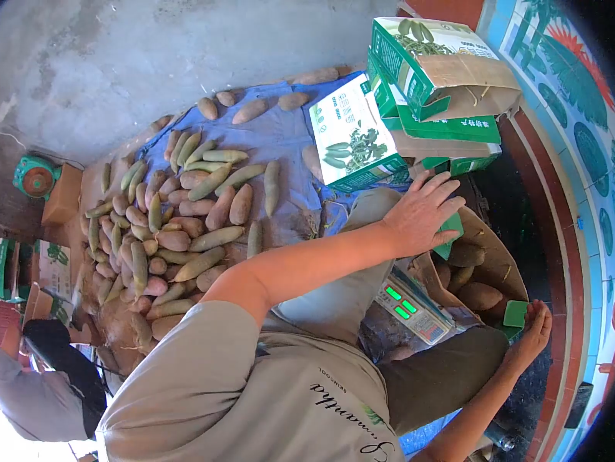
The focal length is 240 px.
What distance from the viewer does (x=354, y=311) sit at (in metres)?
0.40

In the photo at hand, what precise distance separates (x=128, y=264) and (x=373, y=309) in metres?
0.87

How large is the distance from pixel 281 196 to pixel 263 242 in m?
0.18

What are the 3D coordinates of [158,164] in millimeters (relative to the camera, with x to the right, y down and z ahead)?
(-690, -324, 926)

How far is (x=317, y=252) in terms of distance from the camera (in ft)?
1.01

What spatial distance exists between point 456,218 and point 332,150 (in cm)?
43.4

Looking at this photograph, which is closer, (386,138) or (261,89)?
(386,138)

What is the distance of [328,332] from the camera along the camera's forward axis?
0.40 m

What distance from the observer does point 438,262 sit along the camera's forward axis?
0.56 m

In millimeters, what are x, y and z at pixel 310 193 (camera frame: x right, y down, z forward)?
(12, -136, 849)

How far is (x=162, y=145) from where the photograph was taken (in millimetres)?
958

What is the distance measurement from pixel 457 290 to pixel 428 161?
0.38 metres

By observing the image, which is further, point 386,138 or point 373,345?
point 373,345

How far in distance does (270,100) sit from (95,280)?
1160mm

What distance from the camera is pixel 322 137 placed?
771mm

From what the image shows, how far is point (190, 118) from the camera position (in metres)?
0.98

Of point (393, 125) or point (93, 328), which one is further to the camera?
point (93, 328)

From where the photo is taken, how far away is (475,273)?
1.758 feet

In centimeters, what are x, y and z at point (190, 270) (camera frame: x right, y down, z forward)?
(-39.6, 13.5, 73.1)

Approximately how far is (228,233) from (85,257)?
793mm

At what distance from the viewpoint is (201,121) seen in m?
0.97

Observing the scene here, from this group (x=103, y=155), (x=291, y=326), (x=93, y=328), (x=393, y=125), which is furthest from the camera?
(x=103, y=155)

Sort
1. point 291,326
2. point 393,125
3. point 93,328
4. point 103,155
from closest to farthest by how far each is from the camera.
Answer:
point 291,326
point 393,125
point 93,328
point 103,155
